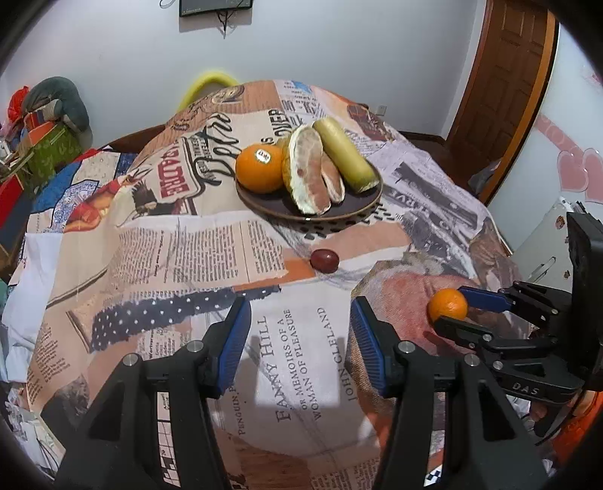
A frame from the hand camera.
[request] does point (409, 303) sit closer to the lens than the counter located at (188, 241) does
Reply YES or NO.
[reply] YES.
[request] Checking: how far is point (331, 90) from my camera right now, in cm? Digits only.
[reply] 135.3
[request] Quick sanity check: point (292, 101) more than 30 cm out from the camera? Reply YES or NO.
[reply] YES.
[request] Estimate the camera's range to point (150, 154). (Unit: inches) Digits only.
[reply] 17.0
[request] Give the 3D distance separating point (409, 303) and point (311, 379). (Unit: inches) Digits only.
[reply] 4.4
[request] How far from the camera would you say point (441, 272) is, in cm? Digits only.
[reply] 21.7
